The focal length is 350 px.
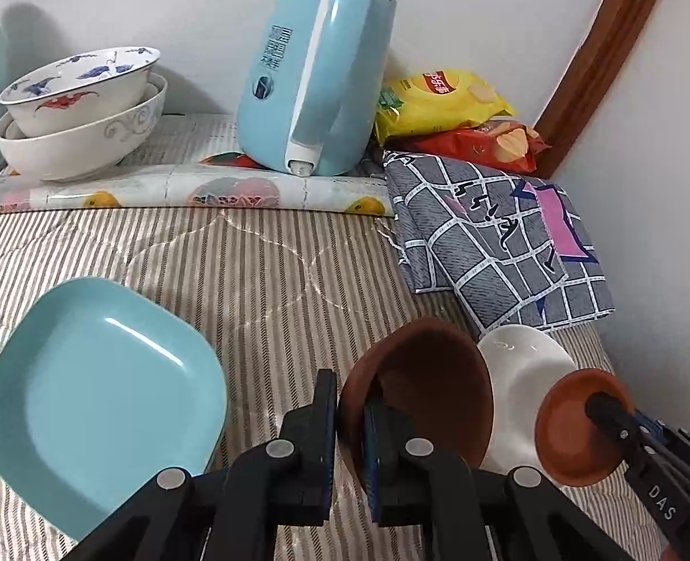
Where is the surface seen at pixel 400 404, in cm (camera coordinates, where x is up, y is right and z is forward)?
(-5.0, 2.2, 13.4)

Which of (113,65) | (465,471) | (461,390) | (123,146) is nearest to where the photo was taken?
(465,471)

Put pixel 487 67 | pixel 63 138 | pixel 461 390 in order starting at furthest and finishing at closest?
pixel 487 67
pixel 63 138
pixel 461 390

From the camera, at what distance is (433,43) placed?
389 mm

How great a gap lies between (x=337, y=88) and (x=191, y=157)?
193mm

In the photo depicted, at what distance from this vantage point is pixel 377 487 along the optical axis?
0.069 metres

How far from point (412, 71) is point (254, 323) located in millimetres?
402

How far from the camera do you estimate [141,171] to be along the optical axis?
27.8 cm

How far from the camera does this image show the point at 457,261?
0.861 feet

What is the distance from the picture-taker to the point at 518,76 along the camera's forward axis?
1.448 ft

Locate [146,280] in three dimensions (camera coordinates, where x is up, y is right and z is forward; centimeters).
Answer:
(0.1, -15.0, 23.5)

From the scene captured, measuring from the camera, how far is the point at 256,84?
28.4 centimetres

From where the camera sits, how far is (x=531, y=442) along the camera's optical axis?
0.234 meters

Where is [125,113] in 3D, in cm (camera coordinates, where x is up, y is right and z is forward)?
(14.0, -18.2, 22.6)

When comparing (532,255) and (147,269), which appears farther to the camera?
(532,255)

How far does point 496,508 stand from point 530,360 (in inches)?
8.18

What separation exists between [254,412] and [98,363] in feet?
0.341

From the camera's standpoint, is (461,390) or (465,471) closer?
(465,471)

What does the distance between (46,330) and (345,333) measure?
21.1cm

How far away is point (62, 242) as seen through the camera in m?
0.229

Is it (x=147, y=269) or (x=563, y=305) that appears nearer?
(x=147, y=269)

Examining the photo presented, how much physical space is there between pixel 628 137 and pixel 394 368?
550mm

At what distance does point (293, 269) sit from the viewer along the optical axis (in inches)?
11.05
